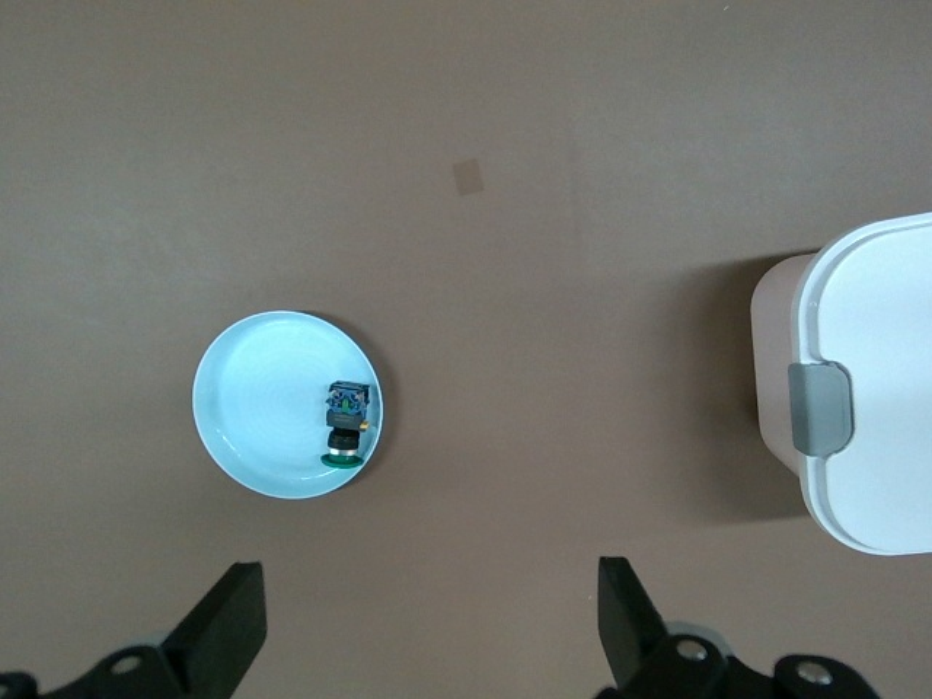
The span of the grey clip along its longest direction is 0.067 meters.
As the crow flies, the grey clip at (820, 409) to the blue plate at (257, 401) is 0.479 meters.
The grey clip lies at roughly 0.379 meters from the camera.
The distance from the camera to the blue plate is 0.553 meters.
